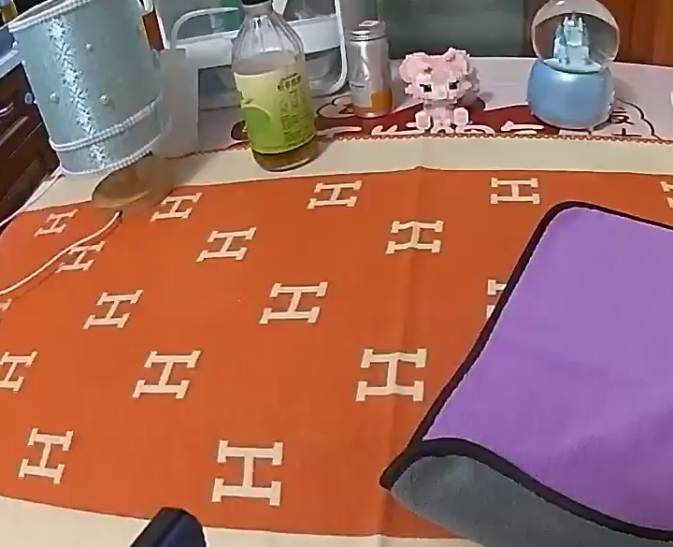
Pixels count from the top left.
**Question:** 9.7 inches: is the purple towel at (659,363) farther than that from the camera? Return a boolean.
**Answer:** True

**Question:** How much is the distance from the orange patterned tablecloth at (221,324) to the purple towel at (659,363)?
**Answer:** 13.1 inches

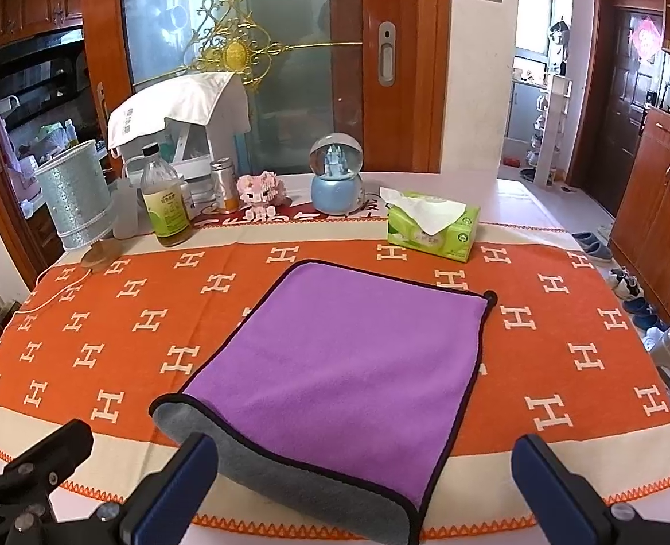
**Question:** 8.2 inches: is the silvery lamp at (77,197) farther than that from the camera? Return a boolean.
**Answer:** True

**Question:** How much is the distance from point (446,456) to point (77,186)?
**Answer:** 27.8 inches

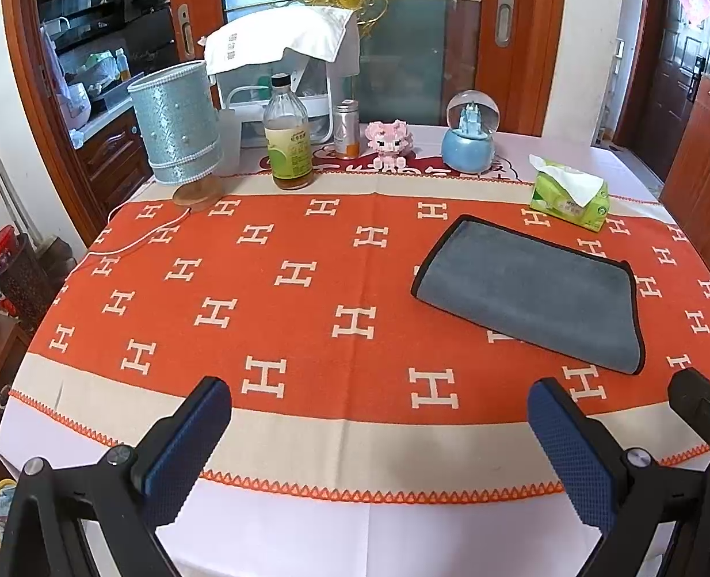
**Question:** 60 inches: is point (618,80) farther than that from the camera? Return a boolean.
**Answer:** True

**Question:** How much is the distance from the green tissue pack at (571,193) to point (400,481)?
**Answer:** 18.3 inches

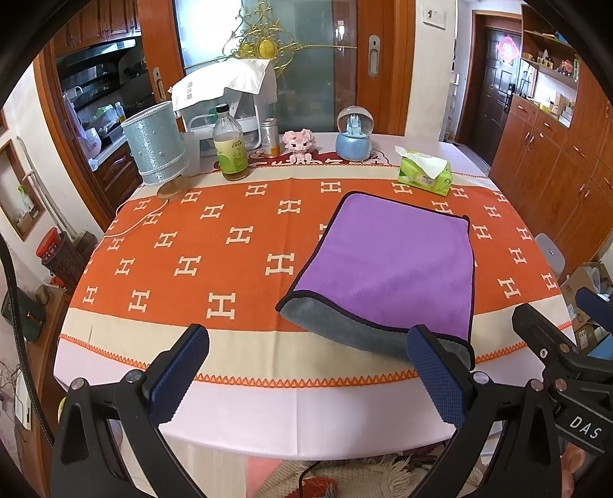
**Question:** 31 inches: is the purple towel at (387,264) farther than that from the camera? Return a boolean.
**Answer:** False

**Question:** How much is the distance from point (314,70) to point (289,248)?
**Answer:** 26.4 inches

